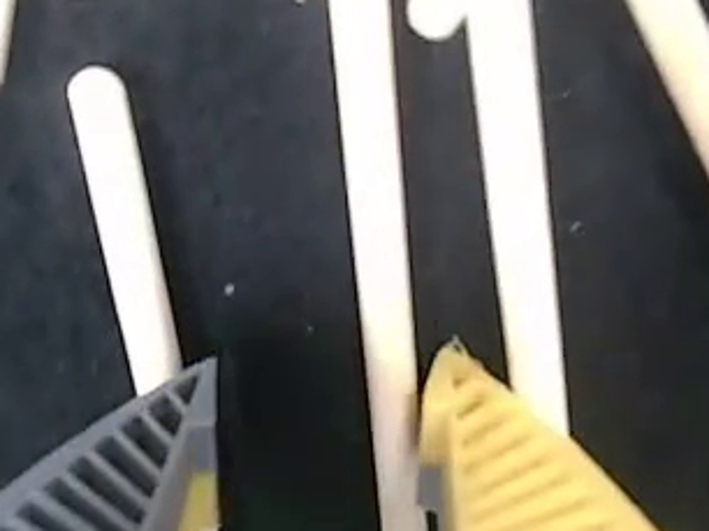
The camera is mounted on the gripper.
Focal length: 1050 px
In camera coordinates, the surface at 559,286 has a depth of 124 millimeters.
In camera coordinates, the surface at 392,158 has a depth of 115 millimeters.
In camera coordinates, the surface at 110,314 has a depth of 122 millimeters.
In camera coordinates, the surface at 61,163 has a depth of 114 millimeters.
In camera coordinates, the surface at 344,328 has a depth of 124 millimeters.
In camera coordinates, the surface at 371,112 has a depth of 113 millimeters.
In this image, the depth of the surface at 93,149 is roughly 111 millimeters.
